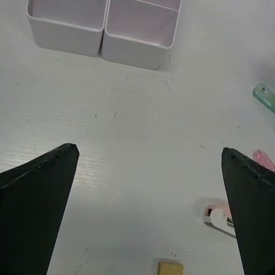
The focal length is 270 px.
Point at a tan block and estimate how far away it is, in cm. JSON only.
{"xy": [171, 270], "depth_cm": 35.4}
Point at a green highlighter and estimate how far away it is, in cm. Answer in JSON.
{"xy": [271, 101], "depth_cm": 47.0}
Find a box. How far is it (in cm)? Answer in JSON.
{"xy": [104, 20], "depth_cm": 34.0}
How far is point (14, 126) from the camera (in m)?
0.351
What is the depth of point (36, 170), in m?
0.103
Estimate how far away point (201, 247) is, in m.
0.384
